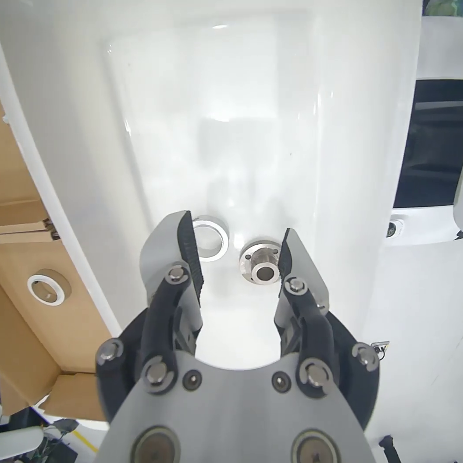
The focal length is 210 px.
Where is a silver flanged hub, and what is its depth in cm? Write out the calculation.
Position in the image: (259, 258)
Endpoints: (259, 284), (260, 241)
Size in the image = √((260 − 259)² + (284 − 241)²) = 43 px
Physical size ≈ 4.6 cm
Distance = focal length × physical size ÷ size in the image = 210 × 4.6 ÷ 43 = 22.5 cm
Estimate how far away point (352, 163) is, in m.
0.190
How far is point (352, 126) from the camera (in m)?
0.177
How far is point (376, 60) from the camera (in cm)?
15.5
